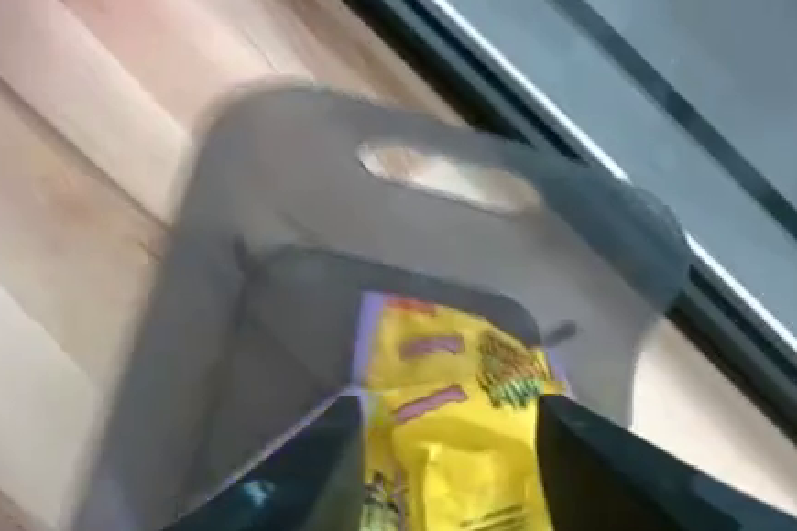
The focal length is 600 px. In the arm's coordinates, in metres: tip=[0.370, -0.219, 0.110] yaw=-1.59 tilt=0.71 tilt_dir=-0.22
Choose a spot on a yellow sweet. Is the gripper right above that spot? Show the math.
Yellow sweet: pixel (458, 449)
Where the gripper would land: (401, 471)
Offset right in the image: about 0.018 m
Offset up in the image: about 0.006 m
Image right, in the arm's axes = (cos(yaw), sin(yaw)) = (cos(-1.59), sin(-1.59)) = (-0.019, -1.000)
Image up, in the arm's axes = (-sin(yaw), cos(yaw)) = (1.000, -0.019)
Move = offset right * image right + offset up * image up = 0.018 * (-0.019, -1.000) + 0.006 * (1.000, -0.019) = (0.006, -0.018) m
Target = tip + move = (0.370, -0.219) + (0.006, -0.018) = (0.376, -0.237) m
Length of the move = sqrt(0.006^2 + (-0.018)^2) = 0.019 m
Lined up (within 0.02 m)? 0.019 < 0.02, so yes
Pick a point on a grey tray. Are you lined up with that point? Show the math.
Grey tray: pixel (195, 330)
Where the gripper would land: (401, 471)
Offset right in the image: about -0.071 m
Offset up in the image: about 0.052 m
Image right, in the arm's axes = (cos(yaw), sin(yaw)) = (cos(-1.59), sin(-1.59)) = (-0.019, -1.000)
Image up, in the arm's axes = (-sin(yaw), cos(yaw)) = (1.000, -0.019)
Move = offset right * image right + offset up * image up = -0.071 * (-0.019, -1.000) + 0.052 * (1.000, -0.019) = (0.053, 0.070) m
Target = tip + move = (0.370, -0.219) + (0.053, 0.070) = (0.423, -0.149) m
Length of the move = sqrt(0.053^2 + 0.070^2) = 0.088 m
Lined up (within 0.02 m)? 0.088 >= 0.02, so no
